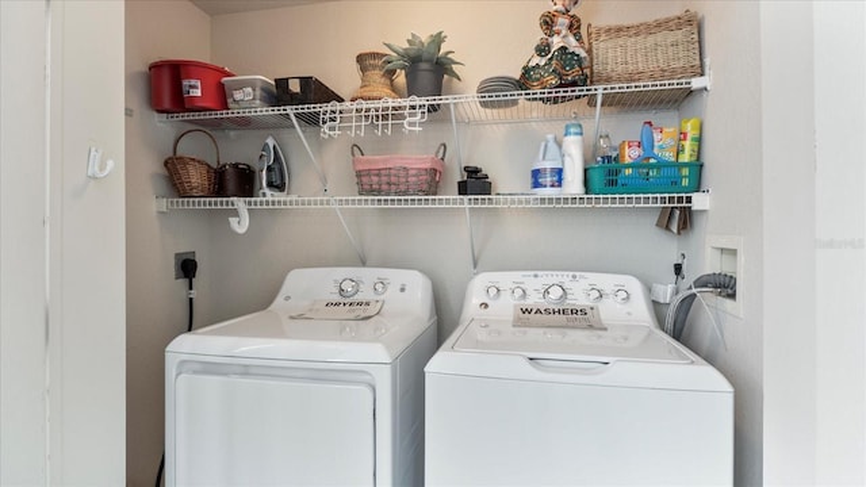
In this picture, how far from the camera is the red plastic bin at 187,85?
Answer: Roughly 190.1 cm
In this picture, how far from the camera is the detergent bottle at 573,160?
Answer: Roughly 173.1 cm
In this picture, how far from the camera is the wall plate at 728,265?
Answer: Roughly 147.6 cm
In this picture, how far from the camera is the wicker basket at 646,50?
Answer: Roughly 166.5 cm
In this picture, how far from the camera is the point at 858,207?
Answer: Roughly 67.1 cm
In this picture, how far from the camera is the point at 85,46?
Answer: Roughly 103.0 cm
